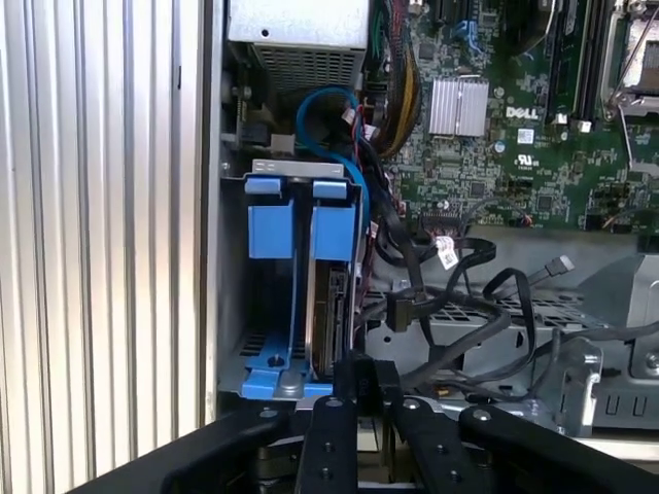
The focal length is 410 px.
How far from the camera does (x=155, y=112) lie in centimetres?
34.5

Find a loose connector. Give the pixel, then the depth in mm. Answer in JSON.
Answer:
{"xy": [401, 310], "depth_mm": 171}

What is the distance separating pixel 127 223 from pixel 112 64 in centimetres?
13.4

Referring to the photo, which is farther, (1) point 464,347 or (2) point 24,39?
(2) point 24,39

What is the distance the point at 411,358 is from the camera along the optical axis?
269 millimetres

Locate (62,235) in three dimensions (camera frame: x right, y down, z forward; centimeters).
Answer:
(-23.7, -1.5, 35.6)

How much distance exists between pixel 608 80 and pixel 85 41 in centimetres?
42.7

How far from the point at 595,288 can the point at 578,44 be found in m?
0.18

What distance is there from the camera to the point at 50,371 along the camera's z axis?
1.228 ft

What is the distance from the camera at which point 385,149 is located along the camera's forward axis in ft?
0.88

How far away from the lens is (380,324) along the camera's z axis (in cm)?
26.7

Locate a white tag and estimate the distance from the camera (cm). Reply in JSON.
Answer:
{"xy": [445, 252], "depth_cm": 25.4}

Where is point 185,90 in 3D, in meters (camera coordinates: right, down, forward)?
(-0.123, -0.138, 0.344)

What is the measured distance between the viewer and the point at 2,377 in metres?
0.37

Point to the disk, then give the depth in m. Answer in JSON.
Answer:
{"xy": [327, 310], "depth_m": 0.211}

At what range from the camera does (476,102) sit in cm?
31.6

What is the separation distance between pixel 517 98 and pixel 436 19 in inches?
3.51

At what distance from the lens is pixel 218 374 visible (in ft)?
0.68

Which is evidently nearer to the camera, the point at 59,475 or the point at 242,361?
the point at 242,361

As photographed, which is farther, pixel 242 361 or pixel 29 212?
pixel 29 212
